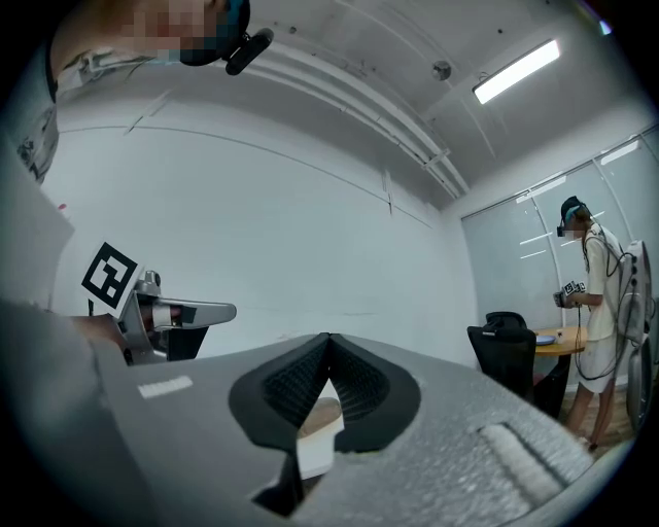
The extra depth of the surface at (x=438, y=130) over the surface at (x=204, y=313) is 1.44 m.
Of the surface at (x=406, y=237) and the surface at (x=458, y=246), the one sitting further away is the surface at (x=458, y=246).
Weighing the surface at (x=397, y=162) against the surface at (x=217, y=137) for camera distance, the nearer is the surface at (x=217, y=137).
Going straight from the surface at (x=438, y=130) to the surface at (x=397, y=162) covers 0.86 m.
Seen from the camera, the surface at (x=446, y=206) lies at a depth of 2.01 m.
